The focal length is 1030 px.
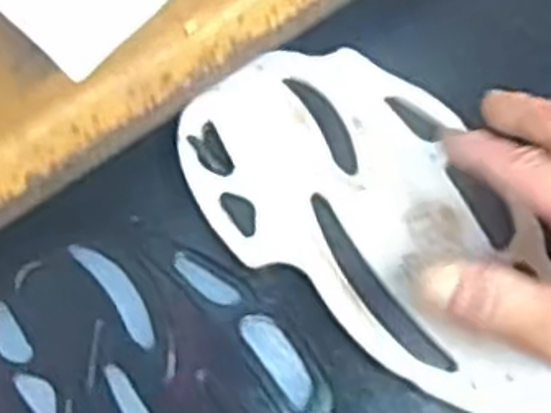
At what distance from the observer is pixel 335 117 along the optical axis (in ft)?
1.715

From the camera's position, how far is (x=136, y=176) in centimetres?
53.0

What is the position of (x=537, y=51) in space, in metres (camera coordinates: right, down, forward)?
(0.141, -0.084, 0.549)

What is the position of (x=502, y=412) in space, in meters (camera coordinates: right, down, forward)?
(0.105, 0.095, 0.479)

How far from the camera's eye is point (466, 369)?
0.484 m

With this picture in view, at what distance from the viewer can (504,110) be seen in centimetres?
47.1

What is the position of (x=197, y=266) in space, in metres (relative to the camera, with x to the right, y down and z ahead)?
(-0.039, 0.030, 0.522)

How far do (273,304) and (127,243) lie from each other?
0.081 meters

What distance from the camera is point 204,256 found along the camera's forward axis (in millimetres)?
524

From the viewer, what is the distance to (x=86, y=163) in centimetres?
48.4

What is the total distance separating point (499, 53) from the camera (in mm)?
550

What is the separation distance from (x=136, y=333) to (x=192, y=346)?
2.9cm

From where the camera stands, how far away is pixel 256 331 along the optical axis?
1.677 ft

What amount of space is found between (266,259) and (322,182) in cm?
4.8

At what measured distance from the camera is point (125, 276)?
0.522m

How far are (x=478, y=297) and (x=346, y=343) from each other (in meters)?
0.106

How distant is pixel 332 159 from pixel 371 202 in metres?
0.030

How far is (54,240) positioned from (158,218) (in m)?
0.053
